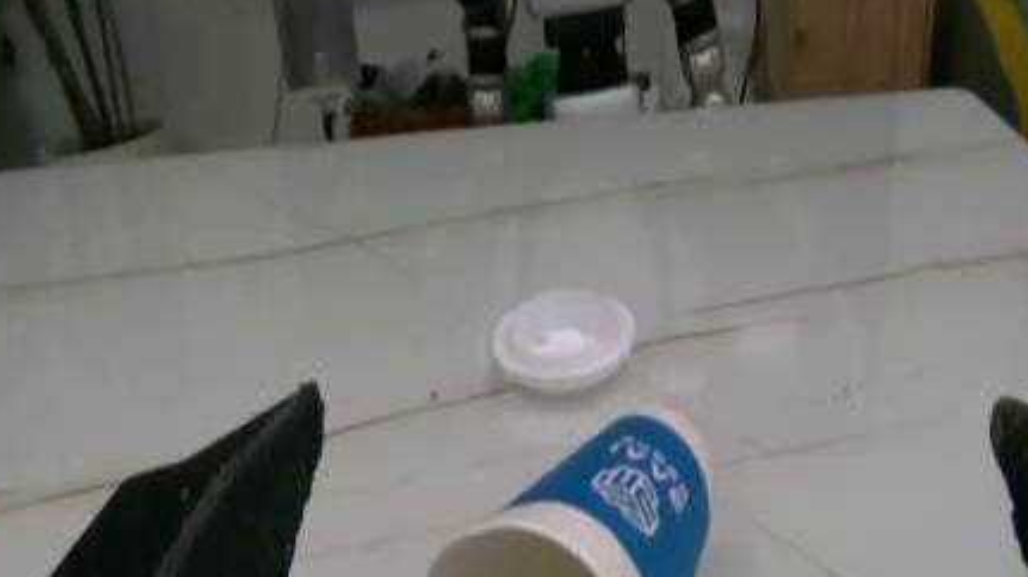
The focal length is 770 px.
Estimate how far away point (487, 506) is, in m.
0.41
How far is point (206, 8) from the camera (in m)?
2.56
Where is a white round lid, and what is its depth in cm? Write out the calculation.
Location: (566, 334)
Endpoints: (492, 342), (633, 342)
Size in pixels = 633 - 492 = 141 px
True size ≈ 9.4 cm
Distance = focal length * true size / size in pixels = 770 * 9.4 / 141 = 51.3 cm
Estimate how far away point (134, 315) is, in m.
0.64
